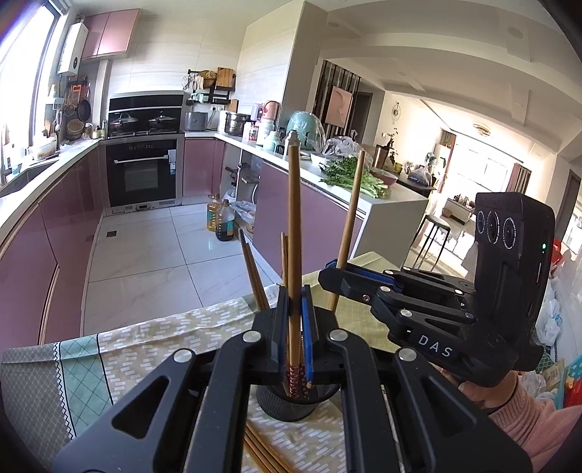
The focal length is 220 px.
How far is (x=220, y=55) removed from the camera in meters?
1.904

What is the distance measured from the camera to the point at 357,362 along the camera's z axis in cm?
6.2

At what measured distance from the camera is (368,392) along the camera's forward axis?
4.9cm

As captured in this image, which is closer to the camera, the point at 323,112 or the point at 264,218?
the point at 264,218

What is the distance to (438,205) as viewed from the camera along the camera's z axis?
483.7cm

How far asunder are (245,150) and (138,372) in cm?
160.8

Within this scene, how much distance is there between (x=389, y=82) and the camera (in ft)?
10.963

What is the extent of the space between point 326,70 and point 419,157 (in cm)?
376.6

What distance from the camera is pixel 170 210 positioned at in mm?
2036

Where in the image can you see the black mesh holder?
(287, 402)

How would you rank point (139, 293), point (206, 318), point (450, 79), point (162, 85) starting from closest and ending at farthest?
point (206, 318)
point (139, 293)
point (162, 85)
point (450, 79)

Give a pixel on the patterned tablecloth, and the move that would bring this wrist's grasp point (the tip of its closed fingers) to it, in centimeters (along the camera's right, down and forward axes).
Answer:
[152, 342], offset (-19.9, 11.8, 11.5)

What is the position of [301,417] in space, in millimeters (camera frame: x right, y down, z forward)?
(10, 221, 204)

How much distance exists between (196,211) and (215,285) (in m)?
1.067

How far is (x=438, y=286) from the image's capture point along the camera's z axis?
0.463 ft

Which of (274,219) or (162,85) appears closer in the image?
(274,219)

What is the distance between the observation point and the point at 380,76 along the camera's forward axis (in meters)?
3.149

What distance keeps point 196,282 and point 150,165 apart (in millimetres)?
1298

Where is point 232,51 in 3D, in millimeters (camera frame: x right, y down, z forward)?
(-734, -2208, 1948)
